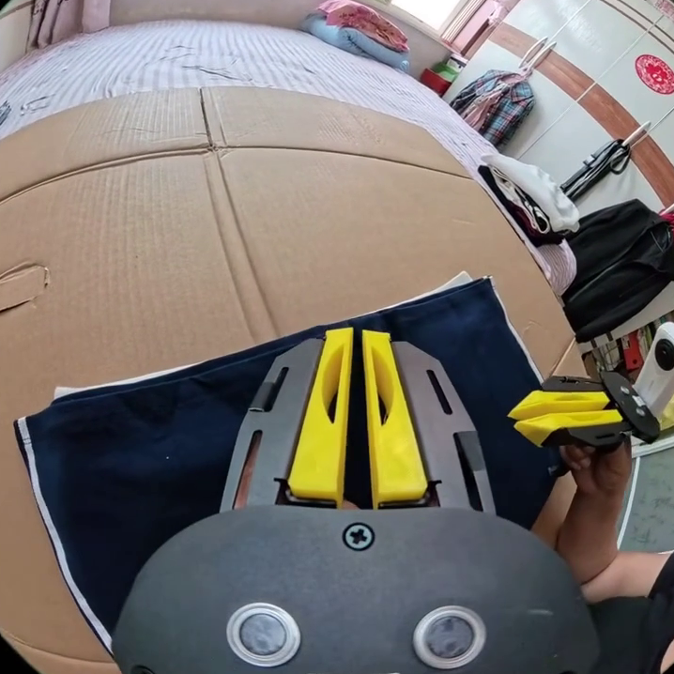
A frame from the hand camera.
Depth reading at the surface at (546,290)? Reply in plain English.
73.3 centimetres, roughly.
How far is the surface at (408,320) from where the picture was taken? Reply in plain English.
Roughly 35.9 centimetres from the viewpoint.
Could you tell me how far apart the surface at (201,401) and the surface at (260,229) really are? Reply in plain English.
Around 26.7 centimetres, point to point.
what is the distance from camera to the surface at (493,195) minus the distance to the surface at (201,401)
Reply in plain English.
Something like 71.7 centimetres.
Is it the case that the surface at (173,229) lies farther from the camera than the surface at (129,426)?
Yes
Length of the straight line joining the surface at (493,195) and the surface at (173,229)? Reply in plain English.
The distance is about 121.7 centimetres.
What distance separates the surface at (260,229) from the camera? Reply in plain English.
Somewhere near 37.6 centimetres.
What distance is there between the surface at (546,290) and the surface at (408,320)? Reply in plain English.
I get 74.4 centimetres.
